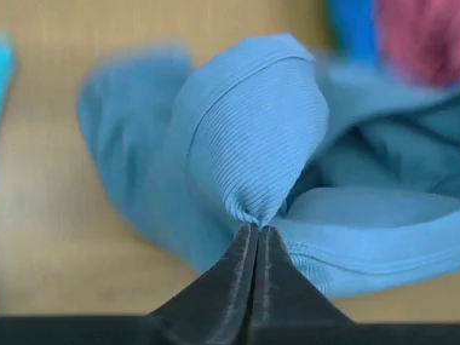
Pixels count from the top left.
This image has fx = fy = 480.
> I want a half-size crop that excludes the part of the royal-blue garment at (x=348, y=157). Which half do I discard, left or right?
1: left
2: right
2
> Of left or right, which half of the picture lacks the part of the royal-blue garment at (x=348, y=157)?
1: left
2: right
1
